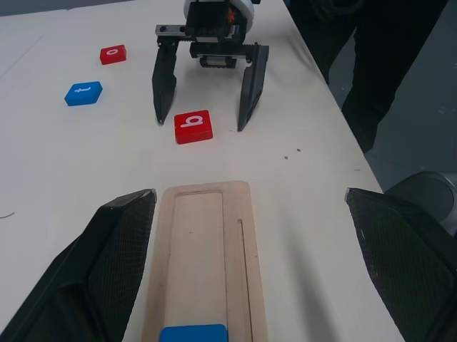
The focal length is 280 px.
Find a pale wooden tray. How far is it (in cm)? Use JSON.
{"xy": [205, 281], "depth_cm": 15.8}
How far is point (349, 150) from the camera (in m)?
0.223
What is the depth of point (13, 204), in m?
0.211
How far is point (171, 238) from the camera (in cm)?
17.8
